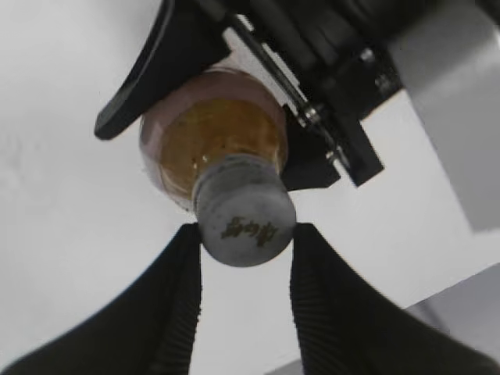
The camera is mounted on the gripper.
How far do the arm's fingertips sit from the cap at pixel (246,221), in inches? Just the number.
0.7
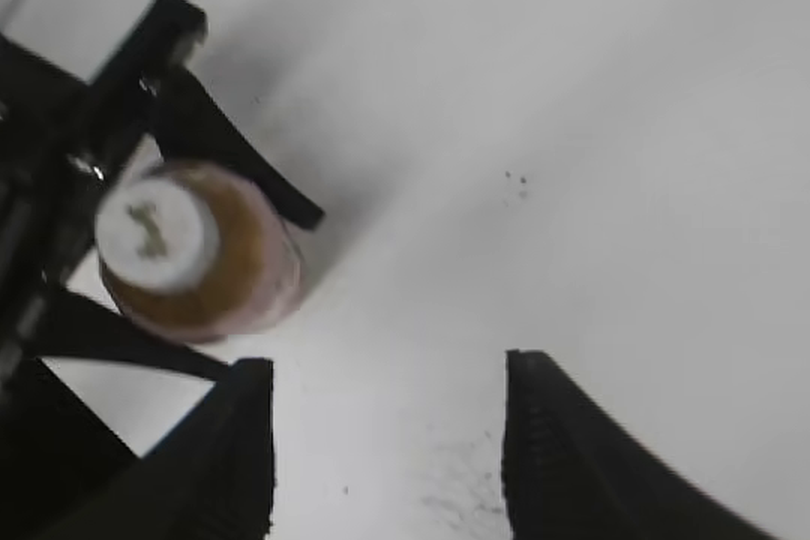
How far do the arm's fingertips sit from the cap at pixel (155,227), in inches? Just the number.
5.2
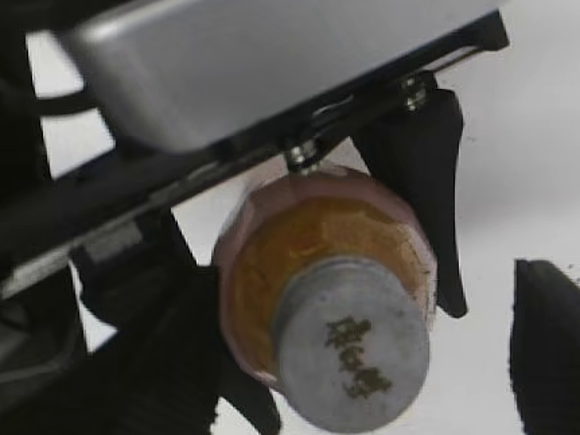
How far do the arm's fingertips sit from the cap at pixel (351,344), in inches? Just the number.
0.3
